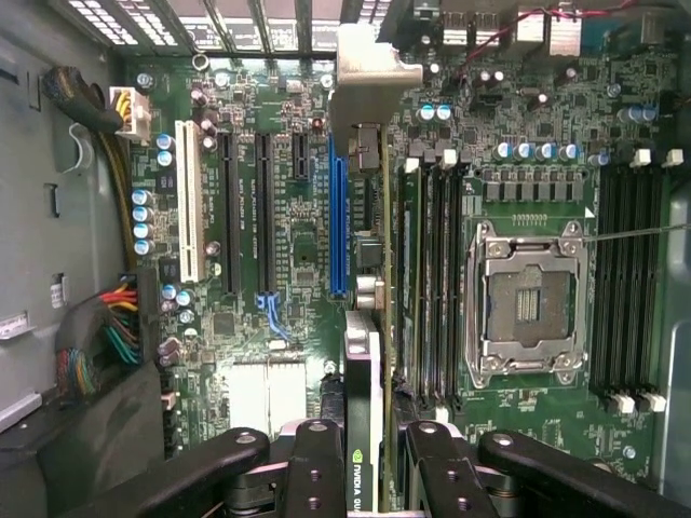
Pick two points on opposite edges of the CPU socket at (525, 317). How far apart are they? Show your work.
Actual size ≈ 8.4 cm
Edge pixels: (525, 236), (525, 373)
Apparent size = 373 - 236 = 137 px
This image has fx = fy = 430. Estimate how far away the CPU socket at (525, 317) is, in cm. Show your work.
Distance = focal length * actual size / apparent size = 430 * 8.4 / 137 = 26.4 cm
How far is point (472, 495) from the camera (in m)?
0.077
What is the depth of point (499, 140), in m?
0.249
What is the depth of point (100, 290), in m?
0.214
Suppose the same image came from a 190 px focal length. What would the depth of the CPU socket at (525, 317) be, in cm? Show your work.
Distance = focal length * actual size / apparent size = 190 * 8.4 / 137 = 11.6 cm
